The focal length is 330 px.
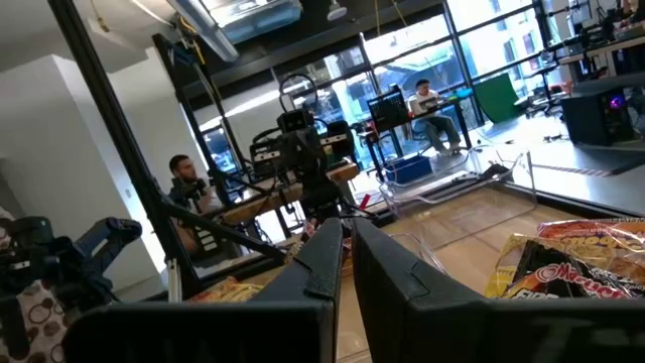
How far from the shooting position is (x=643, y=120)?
2.70m

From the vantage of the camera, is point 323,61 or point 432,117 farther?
point 323,61

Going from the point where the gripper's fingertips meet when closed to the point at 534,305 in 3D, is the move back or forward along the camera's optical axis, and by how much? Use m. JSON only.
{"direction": "back", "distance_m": 0.074}

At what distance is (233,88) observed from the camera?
425.1 cm

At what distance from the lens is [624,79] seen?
2622mm

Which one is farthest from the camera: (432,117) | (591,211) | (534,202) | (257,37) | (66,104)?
(257,37)

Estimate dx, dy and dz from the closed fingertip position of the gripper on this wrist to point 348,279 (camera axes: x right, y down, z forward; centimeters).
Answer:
(3.4, 14.1, 41.5)

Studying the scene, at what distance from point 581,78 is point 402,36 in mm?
1983

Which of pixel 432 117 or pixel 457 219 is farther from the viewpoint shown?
pixel 432 117

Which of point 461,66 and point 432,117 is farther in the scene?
point 461,66

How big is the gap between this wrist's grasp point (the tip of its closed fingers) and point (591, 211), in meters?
0.61

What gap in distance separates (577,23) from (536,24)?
3.282 ft

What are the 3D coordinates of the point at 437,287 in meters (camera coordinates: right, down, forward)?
(0.022, 0.021, 0.062)

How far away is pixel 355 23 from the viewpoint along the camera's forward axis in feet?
13.64

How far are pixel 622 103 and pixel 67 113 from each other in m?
4.83

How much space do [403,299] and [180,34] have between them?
4330mm

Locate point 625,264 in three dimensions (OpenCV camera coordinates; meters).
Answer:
(0.317, 0.088, 0.336)

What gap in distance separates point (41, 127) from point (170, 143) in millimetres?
1106

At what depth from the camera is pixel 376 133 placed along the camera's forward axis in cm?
363.9

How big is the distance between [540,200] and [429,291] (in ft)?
2.47

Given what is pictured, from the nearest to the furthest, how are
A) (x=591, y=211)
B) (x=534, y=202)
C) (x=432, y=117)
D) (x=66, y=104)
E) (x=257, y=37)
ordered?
(x=591, y=211), (x=534, y=202), (x=66, y=104), (x=432, y=117), (x=257, y=37)

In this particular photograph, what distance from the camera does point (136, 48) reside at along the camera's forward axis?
11.693 ft

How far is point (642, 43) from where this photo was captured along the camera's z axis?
2.50m

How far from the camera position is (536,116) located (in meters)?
3.89

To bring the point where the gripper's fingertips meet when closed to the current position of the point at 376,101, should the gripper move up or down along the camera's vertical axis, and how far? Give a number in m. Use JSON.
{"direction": "up", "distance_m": 0.889}

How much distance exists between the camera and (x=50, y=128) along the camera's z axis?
9.896 feet

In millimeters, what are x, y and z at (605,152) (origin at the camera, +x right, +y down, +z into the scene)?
(2234, -215, 2538)
